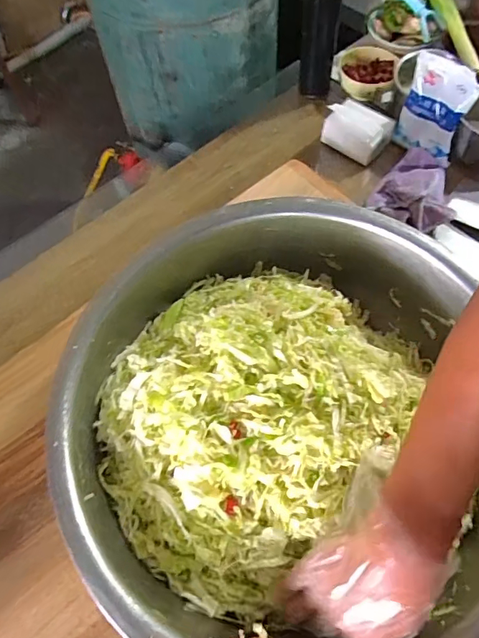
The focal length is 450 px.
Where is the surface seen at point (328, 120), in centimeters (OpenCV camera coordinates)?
(15.4, -34.2, 77.6)

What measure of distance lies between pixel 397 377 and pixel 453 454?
0.191 metres

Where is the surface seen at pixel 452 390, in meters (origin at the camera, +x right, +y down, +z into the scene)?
(0.157, 0.053, 0.331)

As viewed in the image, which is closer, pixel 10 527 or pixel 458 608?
pixel 458 608

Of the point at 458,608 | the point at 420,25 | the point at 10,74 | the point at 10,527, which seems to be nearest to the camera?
the point at 458,608

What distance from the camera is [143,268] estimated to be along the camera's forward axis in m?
0.562

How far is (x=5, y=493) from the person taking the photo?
1.836 ft

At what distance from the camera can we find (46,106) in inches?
68.39

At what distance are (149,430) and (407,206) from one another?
1.747 feet

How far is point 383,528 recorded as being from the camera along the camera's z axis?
0.343m

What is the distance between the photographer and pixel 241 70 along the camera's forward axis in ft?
2.920

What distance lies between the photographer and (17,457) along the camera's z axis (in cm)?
58.4

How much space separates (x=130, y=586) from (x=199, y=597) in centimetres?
7.9

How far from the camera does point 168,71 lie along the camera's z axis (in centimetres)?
85.7

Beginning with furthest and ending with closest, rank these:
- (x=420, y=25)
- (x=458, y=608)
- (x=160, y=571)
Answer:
(x=420, y=25) → (x=160, y=571) → (x=458, y=608)

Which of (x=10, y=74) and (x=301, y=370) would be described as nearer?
(x=301, y=370)

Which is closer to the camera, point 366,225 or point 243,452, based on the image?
point 243,452

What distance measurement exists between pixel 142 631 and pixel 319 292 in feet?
1.246

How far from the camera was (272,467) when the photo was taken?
441 millimetres

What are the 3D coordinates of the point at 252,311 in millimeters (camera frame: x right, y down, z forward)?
(14, -9, 500)

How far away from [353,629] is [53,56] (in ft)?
6.462

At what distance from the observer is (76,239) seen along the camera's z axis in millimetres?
726

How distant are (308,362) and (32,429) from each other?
391mm
